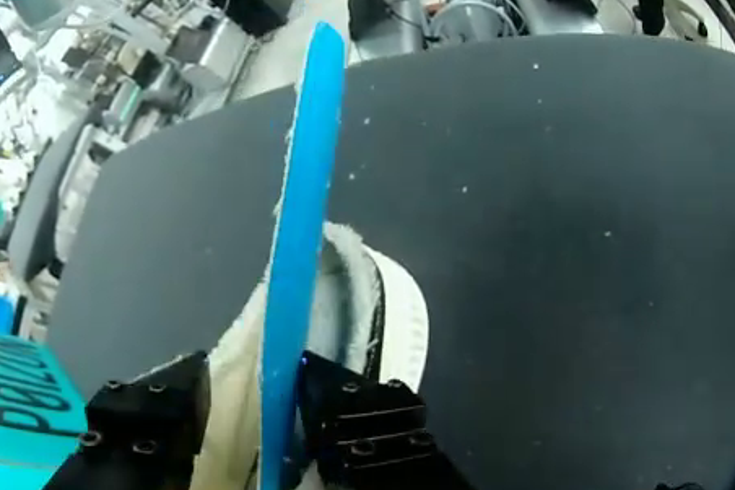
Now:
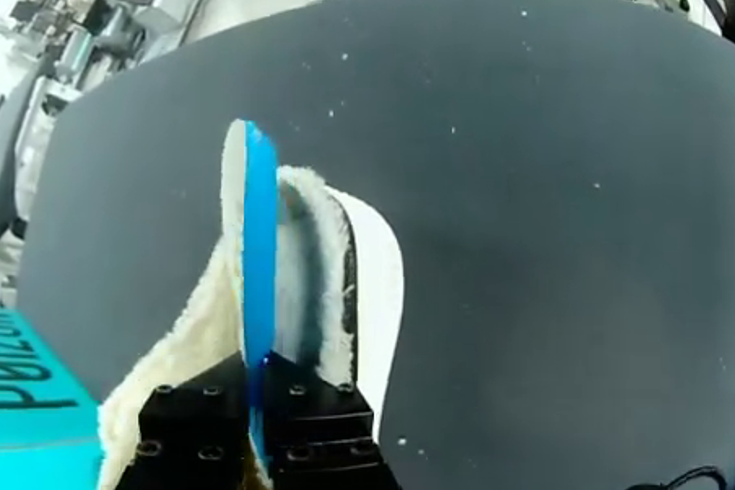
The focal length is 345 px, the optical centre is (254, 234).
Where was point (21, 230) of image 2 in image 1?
[58, 271]
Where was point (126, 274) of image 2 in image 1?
[157, 319]
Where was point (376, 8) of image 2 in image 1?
[409, 68]
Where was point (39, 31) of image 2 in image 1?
[90, 79]
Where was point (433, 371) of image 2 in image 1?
[452, 424]
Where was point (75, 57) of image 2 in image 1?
[123, 108]
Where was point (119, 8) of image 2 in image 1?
[167, 64]
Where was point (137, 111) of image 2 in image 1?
[180, 165]
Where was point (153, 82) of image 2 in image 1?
[198, 136]
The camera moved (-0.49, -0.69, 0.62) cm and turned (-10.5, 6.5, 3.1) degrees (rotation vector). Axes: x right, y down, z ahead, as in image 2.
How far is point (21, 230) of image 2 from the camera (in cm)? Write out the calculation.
Same point in image 1: (58, 271)
Lens distortion: too large to triangulate
Depth ≈ 101.6 cm
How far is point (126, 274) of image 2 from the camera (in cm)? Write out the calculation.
Same point in image 1: (157, 319)
Lens distortion: too large to triangulate
Depth ≈ 29.2 cm
